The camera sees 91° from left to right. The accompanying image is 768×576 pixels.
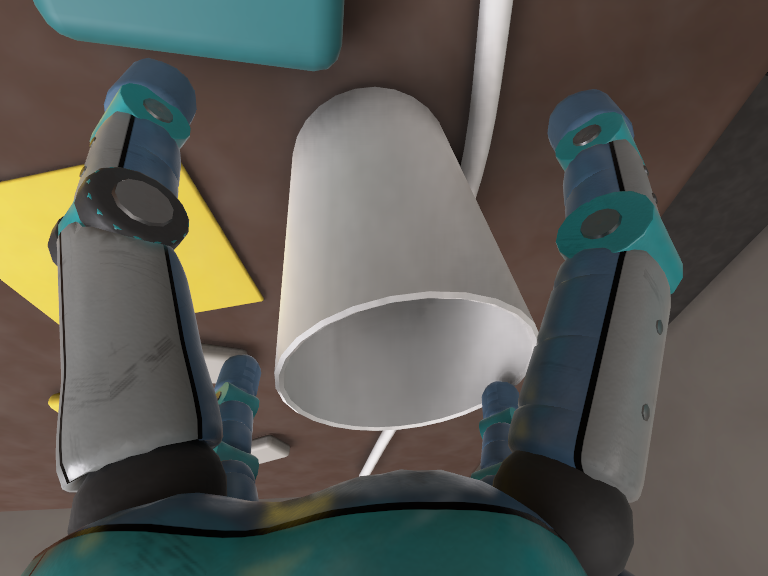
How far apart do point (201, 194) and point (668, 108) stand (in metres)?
0.302

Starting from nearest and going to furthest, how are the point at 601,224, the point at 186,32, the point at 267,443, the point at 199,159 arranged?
the point at 601,224
the point at 186,32
the point at 199,159
the point at 267,443

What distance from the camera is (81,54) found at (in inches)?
7.50

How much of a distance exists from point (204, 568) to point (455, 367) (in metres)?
0.165

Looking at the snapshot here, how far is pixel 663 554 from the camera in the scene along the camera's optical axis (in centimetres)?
169.8

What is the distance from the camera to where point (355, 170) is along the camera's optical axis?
153 mm

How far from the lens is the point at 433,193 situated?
0.143m

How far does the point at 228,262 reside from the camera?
28.8 cm

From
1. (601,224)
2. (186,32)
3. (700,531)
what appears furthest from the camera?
(700,531)

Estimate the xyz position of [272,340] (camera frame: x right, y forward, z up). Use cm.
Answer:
(-11.0, 36.9, -5.2)

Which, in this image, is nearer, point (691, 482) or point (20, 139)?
point (20, 139)

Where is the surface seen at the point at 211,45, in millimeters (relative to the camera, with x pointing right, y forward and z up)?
(-71, 155, 100)

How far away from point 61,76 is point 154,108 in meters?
0.190

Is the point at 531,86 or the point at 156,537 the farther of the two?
the point at 531,86

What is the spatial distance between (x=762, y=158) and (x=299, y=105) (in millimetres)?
1495

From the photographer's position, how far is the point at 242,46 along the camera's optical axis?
0.510 ft

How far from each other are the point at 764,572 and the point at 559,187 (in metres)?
1.890

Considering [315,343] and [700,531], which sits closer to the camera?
[315,343]

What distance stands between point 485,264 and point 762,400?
1.790 metres

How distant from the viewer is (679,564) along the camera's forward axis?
1.617 meters

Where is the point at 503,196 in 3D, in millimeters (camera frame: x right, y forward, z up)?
(86, 269, 65)

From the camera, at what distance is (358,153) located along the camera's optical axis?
0.528 ft

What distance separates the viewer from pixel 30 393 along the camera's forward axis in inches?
16.00
